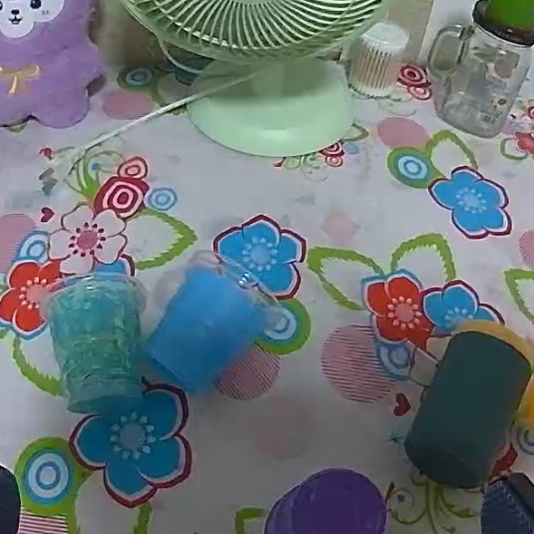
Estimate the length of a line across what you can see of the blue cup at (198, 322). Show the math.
Physical size ≈ 5.9 cm
Edges: (169, 305), (246, 349)
Size in pixels = √((246 - 169)² + (349 - 305)²) = 89 px
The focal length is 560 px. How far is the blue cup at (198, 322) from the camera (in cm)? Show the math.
Depth = focal length × physical size / size in pixels = 560 × 5.9 / 89 = 37.1 cm
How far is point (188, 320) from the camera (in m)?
0.362
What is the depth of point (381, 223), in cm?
48.7
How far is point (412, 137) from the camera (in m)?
0.552
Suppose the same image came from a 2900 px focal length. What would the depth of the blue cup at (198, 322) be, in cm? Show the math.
Depth = focal length × physical size / size in pixels = 2900 × 5.9 / 89 = 192.2 cm
